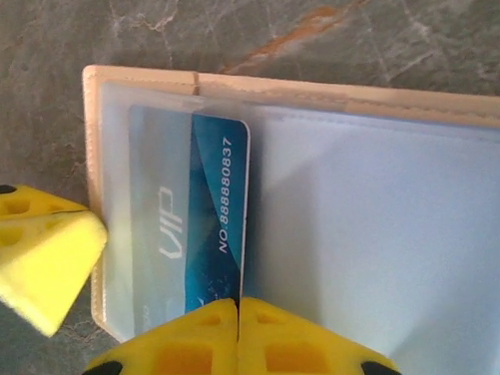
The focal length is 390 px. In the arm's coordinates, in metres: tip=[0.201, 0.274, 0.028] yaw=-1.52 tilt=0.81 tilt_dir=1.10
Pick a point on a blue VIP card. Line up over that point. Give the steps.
Blue VIP card: at (189, 158)
Going straight down, the gripper lands at: (268, 305)
Gap right in the picture ≈ -0.018 m
Gap up in the picture ≈ 0.038 m
Picture right, in the arm's axes = (cos(yaw), sin(yaw)) = (cos(-1.52), sin(-1.52)) = (0.051, -0.999)
Picture up, in the arm's axes = (-sin(yaw), cos(yaw)) = (0.999, 0.051)
Move = gap right × picture right + gap up × picture up = -0.018 × (0.051, -0.999) + 0.038 × (0.999, 0.051) = (0.037, 0.020) m
New position = tip + move = (0.201, 0.274) + (0.037, 0.020) = (0.238, 0.294) m
Length of the move = √(0.037² + 0.020²) = 0.042 m
Lined up before the move (within 0.02 m)? 0.042 ≥ 0.02, so no
